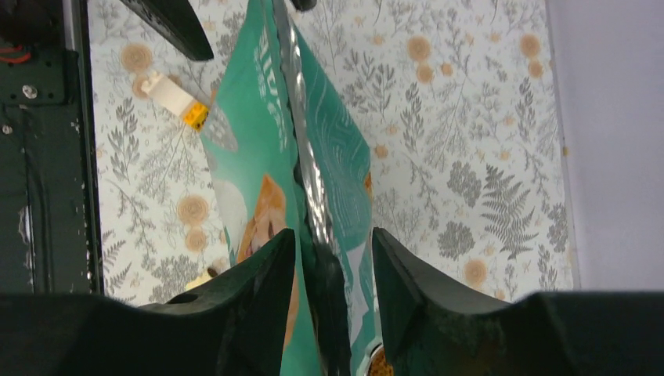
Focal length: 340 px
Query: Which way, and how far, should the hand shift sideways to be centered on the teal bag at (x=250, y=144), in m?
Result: 0.057 m to the left
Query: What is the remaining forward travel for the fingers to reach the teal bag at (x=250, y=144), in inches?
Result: 3.5 in
